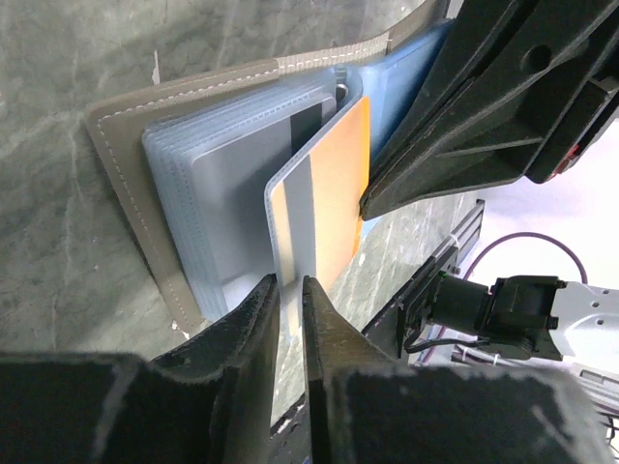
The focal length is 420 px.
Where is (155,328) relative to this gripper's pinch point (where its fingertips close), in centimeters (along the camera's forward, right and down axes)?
(1.6, -5.5, 2.0)

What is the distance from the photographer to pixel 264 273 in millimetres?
167

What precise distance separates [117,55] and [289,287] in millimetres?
91

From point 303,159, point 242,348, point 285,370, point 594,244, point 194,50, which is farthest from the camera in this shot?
point 594,244

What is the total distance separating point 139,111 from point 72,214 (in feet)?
0.13

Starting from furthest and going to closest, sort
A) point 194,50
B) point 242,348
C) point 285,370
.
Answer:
1. point 285,370
2. point 194,50
3. point 242,348

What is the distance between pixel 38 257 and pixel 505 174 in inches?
7.19

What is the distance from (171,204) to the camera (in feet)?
0.45

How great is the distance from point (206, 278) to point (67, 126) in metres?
0.07

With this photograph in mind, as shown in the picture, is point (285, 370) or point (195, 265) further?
point (285, 370)

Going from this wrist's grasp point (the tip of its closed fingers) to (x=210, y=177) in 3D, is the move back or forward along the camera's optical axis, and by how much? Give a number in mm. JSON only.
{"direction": "back", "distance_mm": 23}

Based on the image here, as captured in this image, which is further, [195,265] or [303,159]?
[195,265]

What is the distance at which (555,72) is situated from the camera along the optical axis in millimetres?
155

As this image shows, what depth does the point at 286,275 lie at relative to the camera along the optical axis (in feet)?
0.45

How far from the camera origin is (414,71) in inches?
6.21

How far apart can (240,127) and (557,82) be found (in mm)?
121

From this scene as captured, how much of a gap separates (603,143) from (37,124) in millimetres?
717

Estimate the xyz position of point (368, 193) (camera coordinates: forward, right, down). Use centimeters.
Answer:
(16.5, 2.3, -1.5)

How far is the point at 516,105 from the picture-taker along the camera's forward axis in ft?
0.55

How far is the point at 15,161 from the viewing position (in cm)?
11.1

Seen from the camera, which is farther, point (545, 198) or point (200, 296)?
point (545, 198)

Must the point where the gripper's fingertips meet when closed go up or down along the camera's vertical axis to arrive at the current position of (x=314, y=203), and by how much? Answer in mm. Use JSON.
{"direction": "up", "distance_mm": 28}

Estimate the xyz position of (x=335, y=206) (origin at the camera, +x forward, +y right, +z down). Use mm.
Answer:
(150, 9, -9)

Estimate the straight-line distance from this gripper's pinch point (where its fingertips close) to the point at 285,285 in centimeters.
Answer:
1.0

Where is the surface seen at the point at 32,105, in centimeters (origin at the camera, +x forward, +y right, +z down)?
(11.1, -7.5, -3.4)

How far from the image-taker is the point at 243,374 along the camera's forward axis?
0.07 meters

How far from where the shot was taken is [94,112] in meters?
0.12
